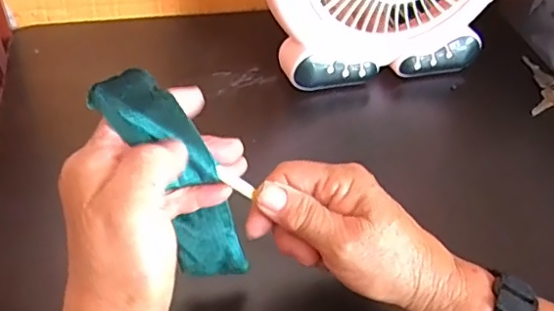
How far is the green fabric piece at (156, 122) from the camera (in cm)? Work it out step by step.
Edge pixels: (117, 74), (232, 273)
Real span ~ 13.0 cm
Span in pixels = sqrt((232 - 117)**2 + (273 - 74)**2) = 230 px
Focal length ~ 560 px
Depth = focal length * real span / span in pixels = 560 * 13.0 / 230 = 31.7 cm
